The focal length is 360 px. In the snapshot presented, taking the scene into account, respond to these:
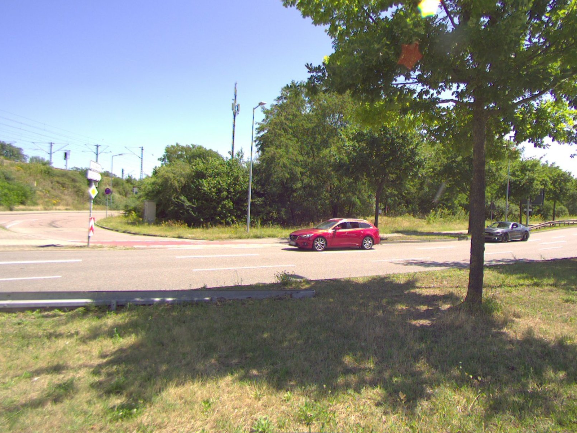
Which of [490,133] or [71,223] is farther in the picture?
[71,223]

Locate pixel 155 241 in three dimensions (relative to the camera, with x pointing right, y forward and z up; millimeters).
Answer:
(-6460, 17805, -1195)

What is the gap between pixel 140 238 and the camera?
19.7m

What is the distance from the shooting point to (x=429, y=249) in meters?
15.8

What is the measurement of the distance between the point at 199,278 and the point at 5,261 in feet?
21.5

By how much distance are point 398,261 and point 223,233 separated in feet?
47.0

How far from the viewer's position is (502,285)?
274 inches

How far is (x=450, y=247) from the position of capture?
665 inches

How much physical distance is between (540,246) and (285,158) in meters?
19.3

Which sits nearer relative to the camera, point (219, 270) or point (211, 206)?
point (219, 270)

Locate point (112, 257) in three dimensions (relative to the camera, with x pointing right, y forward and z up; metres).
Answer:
(-5.52, 11.62, -1.25)

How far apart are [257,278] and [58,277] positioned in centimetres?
426

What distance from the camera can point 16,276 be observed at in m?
8.24

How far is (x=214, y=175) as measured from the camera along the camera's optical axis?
2921 cm

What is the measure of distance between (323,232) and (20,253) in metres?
11.0

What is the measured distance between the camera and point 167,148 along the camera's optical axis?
47525mm

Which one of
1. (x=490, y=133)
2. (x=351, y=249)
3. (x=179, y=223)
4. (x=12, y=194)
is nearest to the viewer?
(x=490, y=133)

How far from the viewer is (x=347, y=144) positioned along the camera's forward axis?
22.3 metres

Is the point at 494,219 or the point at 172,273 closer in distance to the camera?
the point at 172,273

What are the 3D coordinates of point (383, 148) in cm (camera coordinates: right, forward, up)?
(593, 2177, 404)

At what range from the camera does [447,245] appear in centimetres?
1822

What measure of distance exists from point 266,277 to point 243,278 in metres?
0.52

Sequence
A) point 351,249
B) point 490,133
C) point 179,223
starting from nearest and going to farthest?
point 490,133 → point 351,249 → point 179,223
